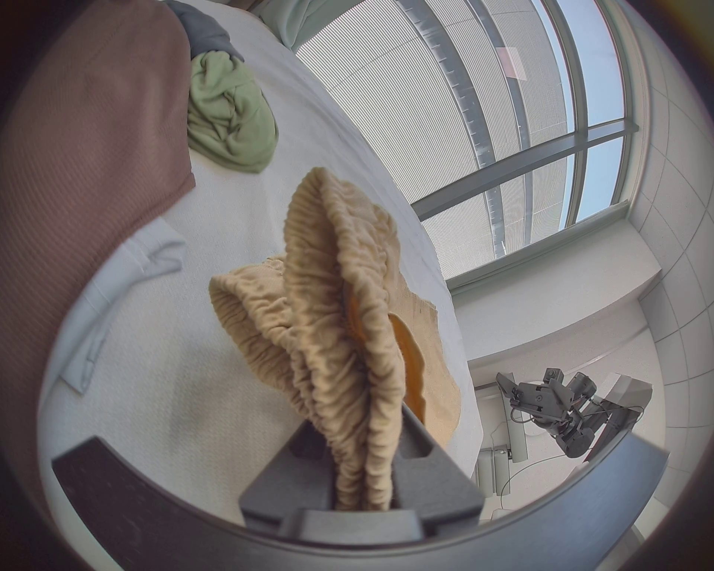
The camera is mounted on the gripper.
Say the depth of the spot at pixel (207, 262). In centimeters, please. 9.2 cm
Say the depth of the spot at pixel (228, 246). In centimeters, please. 10.6 cm
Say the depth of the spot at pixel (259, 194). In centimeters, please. 14.1 cm
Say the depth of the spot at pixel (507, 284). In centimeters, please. 169.9 cm
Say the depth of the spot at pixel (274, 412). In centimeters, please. 9.3 cm
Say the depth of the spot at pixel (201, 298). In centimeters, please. 8.4 cm
